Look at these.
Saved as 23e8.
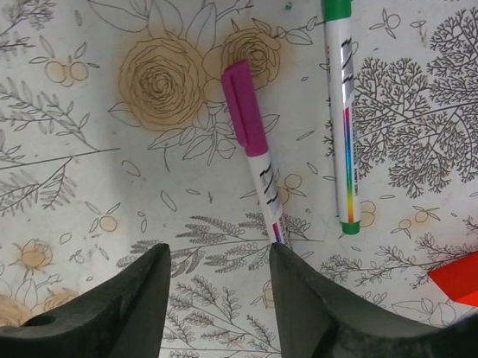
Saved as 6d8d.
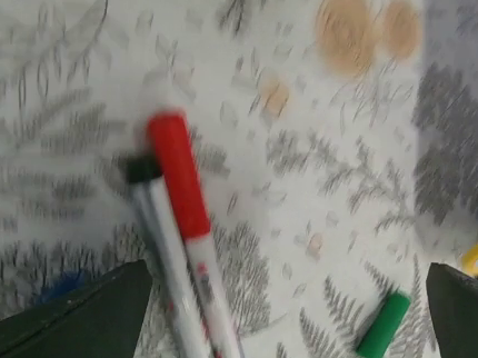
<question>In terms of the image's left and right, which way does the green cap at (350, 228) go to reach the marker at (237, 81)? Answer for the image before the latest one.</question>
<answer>left</answer>
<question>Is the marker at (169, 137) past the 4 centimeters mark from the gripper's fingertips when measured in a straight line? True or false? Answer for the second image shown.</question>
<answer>True.</answer>
